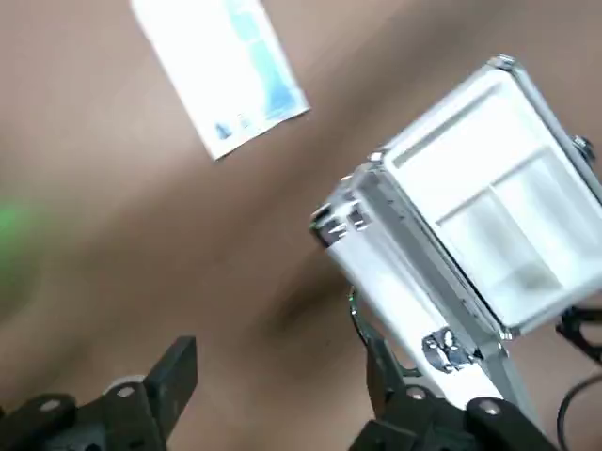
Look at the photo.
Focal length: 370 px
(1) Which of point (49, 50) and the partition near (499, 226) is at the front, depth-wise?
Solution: The closer one is the partition near (499, 226).
